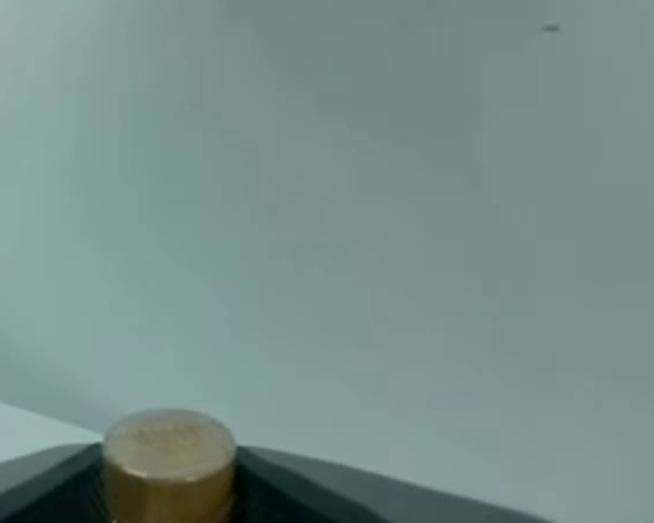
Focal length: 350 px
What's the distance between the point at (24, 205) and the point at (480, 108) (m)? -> Approximately 0.541 m.
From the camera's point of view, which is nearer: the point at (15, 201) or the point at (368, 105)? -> The point at (368, 105).
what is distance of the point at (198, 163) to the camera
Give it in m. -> Approximately 0.318 m.
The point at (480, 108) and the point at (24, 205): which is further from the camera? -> The point at (24, 205).
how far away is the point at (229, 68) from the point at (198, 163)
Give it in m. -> Approximately 0.099 m.
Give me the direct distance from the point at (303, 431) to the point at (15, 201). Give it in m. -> Approximately 0.494 m.
